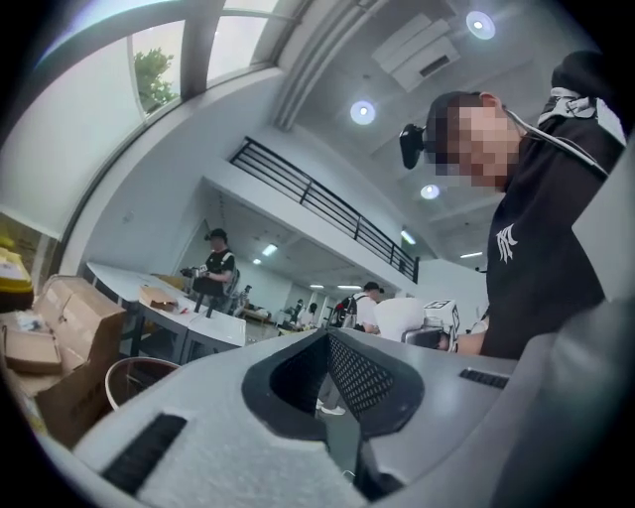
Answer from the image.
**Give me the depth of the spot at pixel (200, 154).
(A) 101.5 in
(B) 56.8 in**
(B) 56.8 in

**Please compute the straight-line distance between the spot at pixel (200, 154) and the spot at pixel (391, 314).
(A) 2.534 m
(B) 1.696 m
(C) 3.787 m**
(A) 2.534 m

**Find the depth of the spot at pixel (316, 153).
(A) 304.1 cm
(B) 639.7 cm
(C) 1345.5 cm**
(A) 304.1 cm

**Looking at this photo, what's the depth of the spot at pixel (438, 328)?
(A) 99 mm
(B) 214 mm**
(B) 214 mm

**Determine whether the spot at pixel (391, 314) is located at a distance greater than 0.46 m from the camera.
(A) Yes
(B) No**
(B) No

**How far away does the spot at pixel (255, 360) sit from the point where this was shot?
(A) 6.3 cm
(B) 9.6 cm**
(A) 6.3 cm

